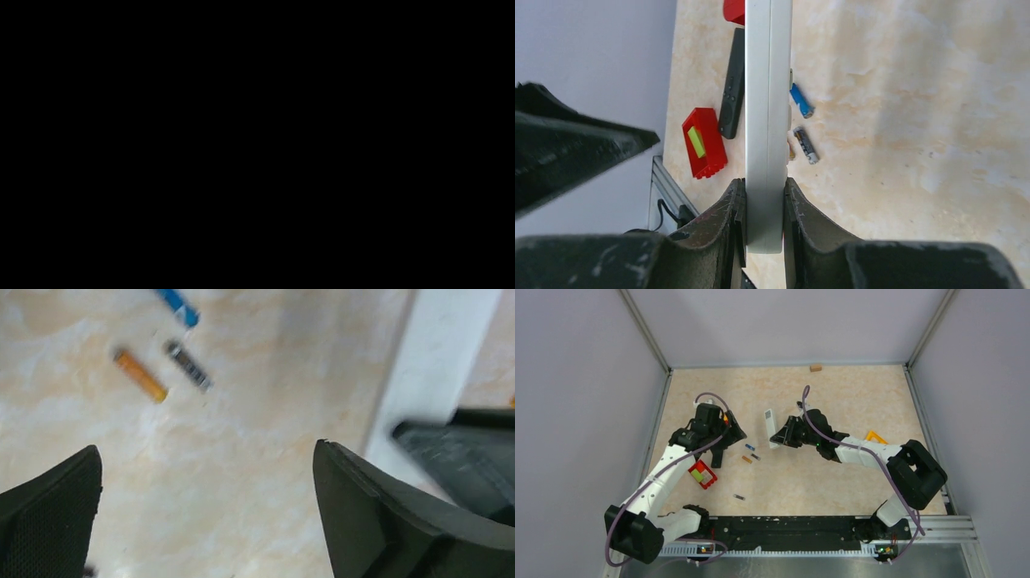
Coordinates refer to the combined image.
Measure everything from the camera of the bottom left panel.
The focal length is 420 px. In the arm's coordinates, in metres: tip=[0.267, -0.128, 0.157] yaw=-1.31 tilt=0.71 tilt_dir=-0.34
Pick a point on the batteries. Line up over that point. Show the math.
Batteries: pixel (189, 365)
Going straight down, the gripper lands at: (114, 366)
Offset right in the picture: about 0.049 m
Offset up in the picture: about -0.002 m
Picture right, in the arm's axes = (cos(yaw), sin(yaw)) = (cos(-1.31), sin(-1.31)) = (0.258, -0.966)
Picture up, in the arm's axes = (-sin(yaw), cos(yaw)) = (0.966, 0.258)
Move = offset right * picture right + offset up * picture up = 0.049 * (0.258, -0.966) + (-0.002) * (0.966, 0.258) = (0.011, -0.048) m
New position = tip + move = (0.267, -0.128) + (0.011, -0.048) = (0.278, -0.176) m
Distance to move = sqrt(0.011^2 + (-0.048)^2) = 0.049 m
Lined up before the move (within 0.02 m)? 0.049 >= 0.02, so no
